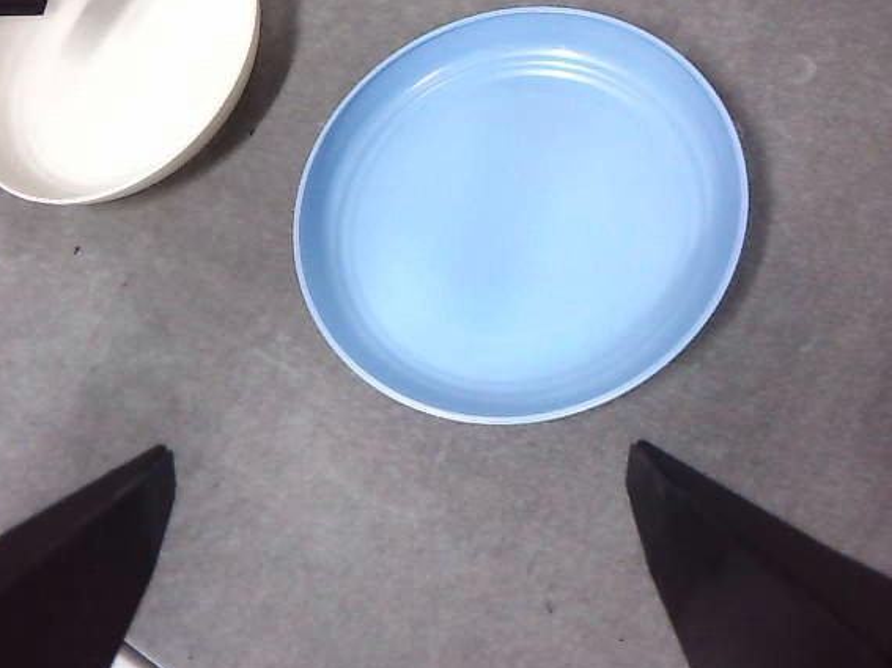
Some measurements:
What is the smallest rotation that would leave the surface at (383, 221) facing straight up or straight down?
about 7 degrees
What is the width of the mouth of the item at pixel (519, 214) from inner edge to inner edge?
about 18.2 cm
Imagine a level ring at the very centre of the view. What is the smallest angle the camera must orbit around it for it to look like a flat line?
about 70 degrees
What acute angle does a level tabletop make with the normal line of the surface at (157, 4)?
about 82 degrees
